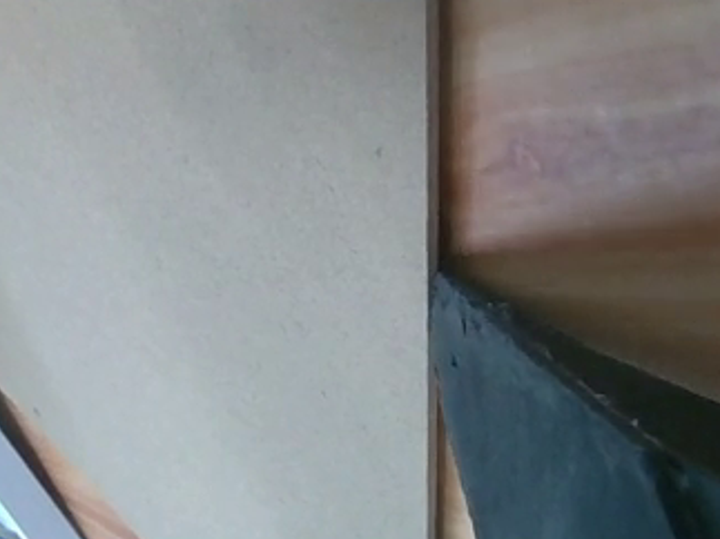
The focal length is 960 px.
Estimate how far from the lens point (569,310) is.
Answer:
about 0.140 m
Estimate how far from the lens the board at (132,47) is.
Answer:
about 0.183 m
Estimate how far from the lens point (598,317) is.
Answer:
about 0.136 m
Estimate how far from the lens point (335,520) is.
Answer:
about 0.229 m
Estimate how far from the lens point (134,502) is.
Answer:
about 0.357 m
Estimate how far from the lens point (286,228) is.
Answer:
about 0.176 m
